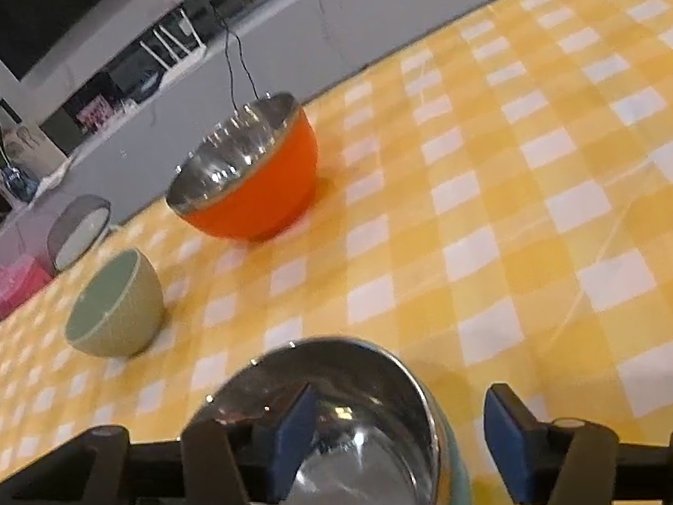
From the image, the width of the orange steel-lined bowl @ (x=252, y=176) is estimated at 10.7 centimeters.
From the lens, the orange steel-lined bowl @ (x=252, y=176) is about 34.9 centimeters away.
